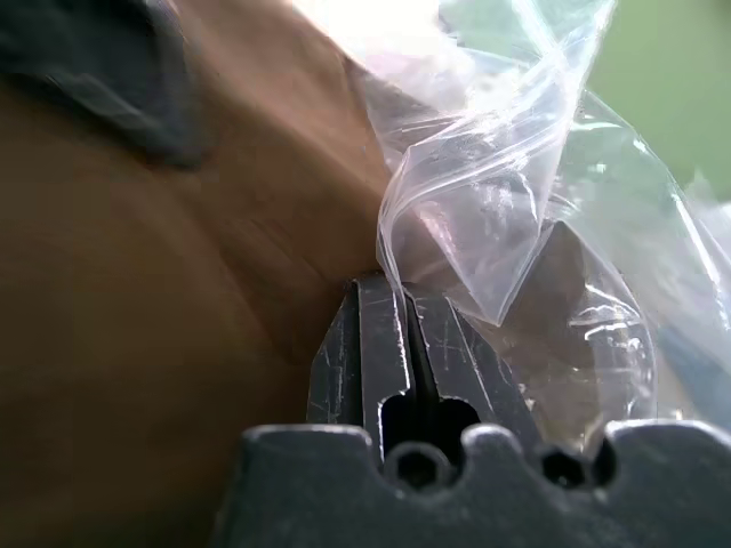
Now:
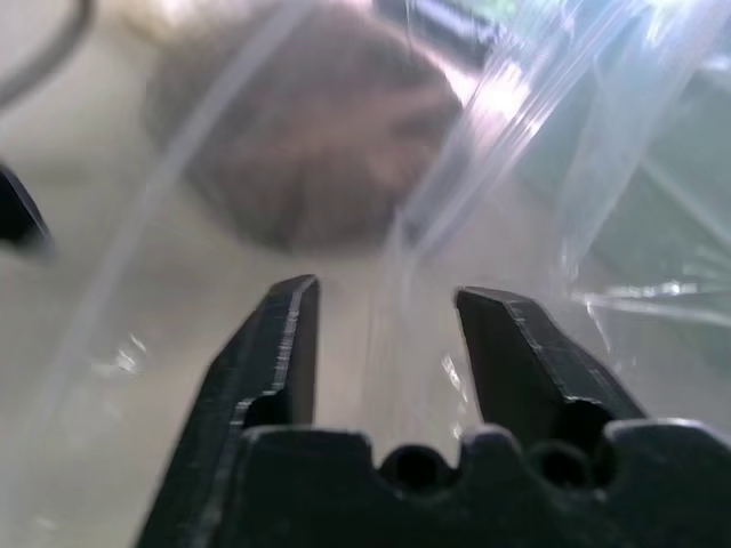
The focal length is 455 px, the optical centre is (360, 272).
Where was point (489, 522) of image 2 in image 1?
on the gripper
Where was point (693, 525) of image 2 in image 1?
on the gripper
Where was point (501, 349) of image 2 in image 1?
on the gripper
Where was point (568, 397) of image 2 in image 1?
on the gripper
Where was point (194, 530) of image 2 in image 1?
on the gripper
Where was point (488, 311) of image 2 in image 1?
on the gripper
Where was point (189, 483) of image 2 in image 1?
on the gripper
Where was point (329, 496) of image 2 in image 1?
on the gripper
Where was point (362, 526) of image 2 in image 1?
on the gripper
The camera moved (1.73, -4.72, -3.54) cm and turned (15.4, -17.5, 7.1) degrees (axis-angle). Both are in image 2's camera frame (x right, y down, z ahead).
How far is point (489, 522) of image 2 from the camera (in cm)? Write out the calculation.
In image 1: it moves with the camera, so can't triangulate
Depth: about 5.0 cm
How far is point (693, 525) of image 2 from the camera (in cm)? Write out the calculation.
In image 1: it moves with the camera, so can't triangulate
Depth: about 4.8 cm
